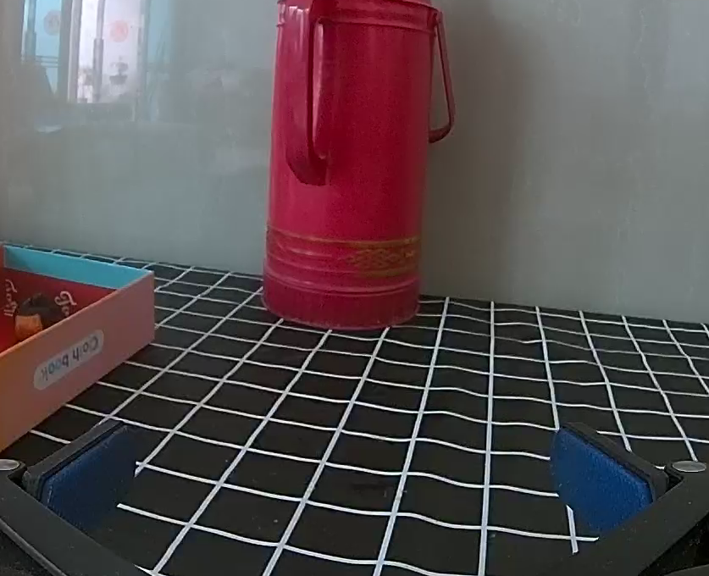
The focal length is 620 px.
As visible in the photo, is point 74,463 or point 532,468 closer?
point 74,463

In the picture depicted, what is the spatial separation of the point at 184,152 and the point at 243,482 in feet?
1.54

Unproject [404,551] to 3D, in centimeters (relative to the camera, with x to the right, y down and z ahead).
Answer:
(2.3, 12.2, 27.7)

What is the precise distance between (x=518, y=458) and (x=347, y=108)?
0.977 feet

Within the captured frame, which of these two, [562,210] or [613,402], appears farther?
[562,210]

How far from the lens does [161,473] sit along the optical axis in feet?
1.05

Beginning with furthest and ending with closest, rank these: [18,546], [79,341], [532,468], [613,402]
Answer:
[613,402]
[79,341]
[532,468]
[18,546]

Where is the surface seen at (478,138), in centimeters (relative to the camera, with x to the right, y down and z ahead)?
(12.6, -15.1, 62.7)

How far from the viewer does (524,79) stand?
603 mm

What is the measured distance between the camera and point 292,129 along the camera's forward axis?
1.572ft

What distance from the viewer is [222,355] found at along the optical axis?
0.48m

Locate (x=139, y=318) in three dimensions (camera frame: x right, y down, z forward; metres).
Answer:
(-0.160, 0.024, 0.457)

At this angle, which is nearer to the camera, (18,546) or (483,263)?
(18,546)

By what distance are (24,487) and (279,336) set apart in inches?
17.20

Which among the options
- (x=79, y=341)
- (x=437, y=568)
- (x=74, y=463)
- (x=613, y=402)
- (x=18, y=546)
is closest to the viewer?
(x=18, y=546)

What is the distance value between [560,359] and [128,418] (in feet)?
1.11

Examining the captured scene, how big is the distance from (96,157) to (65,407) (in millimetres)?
437

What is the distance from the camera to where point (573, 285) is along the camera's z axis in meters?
0.64

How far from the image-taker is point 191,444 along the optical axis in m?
0.35

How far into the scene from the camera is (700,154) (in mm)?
584

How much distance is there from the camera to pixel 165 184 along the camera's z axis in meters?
0.71

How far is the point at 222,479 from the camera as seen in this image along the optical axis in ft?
1.06

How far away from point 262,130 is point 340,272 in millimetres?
223
